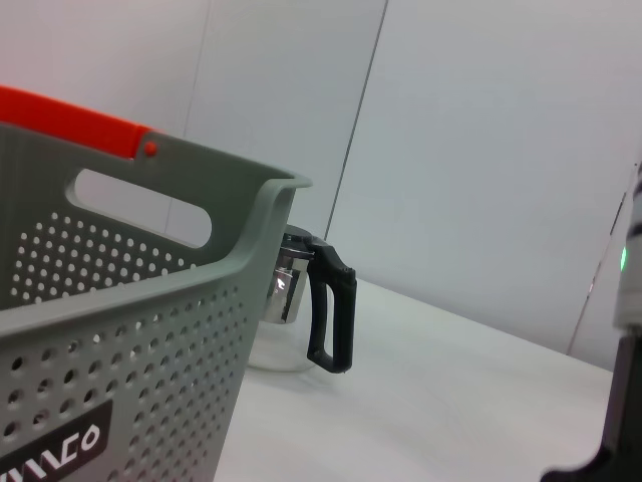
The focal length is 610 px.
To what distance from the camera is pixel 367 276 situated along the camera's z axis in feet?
3.156

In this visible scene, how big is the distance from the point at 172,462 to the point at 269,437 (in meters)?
0.173

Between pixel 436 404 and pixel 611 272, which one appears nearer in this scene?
pixel 436 404

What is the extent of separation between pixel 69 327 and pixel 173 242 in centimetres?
20.7

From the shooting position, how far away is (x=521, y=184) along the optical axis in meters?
0.855

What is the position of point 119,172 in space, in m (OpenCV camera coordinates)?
(-0.125, -0.047, 0.395)

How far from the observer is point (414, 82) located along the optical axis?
0.896 metres

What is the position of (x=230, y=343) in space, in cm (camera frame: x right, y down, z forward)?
(-4.2, 4.9, 30.2)

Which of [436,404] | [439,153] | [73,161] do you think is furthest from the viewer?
[439,153]

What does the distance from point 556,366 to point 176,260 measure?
1.878 ft

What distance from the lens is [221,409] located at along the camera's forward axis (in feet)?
1.036

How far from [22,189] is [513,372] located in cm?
55.0

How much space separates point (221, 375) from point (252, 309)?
0.118 ft

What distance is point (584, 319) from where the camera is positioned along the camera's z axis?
842 millimetres

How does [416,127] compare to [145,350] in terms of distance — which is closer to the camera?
[145,350]

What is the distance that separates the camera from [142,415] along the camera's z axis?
0.780ft

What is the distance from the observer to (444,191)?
89.8 cm

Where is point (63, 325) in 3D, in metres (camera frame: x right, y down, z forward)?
(-0.070, 0.023, 0.173)

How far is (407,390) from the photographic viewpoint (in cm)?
58.4

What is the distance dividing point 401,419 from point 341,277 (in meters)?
0.131

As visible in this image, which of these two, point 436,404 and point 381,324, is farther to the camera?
point 381,324

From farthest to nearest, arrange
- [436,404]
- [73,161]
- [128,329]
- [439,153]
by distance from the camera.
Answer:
1. [439,153]
2. [436,404]
3. [73,161]
4. [128,329]

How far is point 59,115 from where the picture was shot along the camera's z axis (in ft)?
1.319
